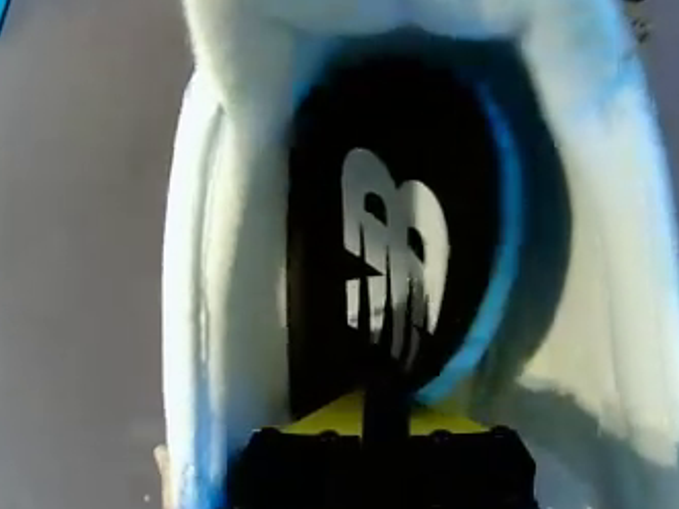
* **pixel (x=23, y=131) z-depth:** 7 in
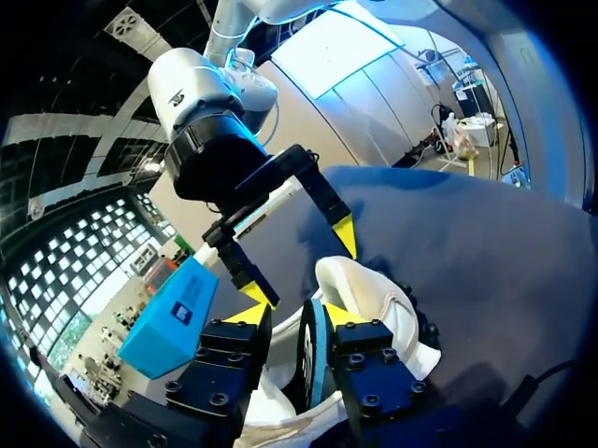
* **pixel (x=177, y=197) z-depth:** 85 in
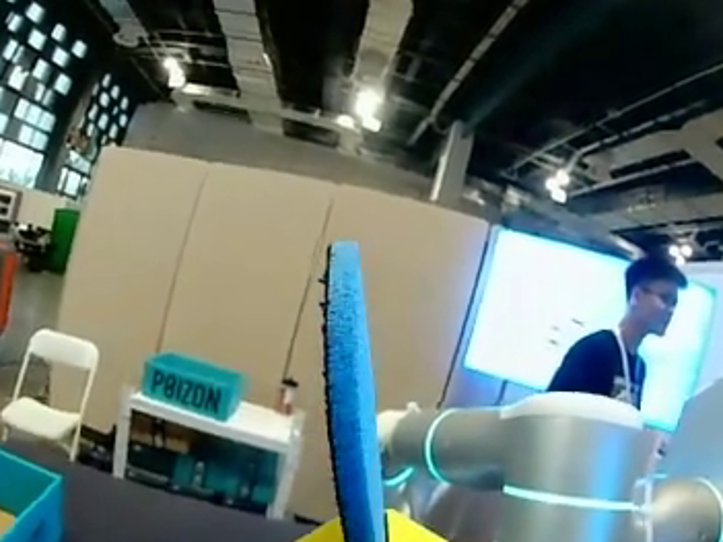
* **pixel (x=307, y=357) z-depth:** 85 in
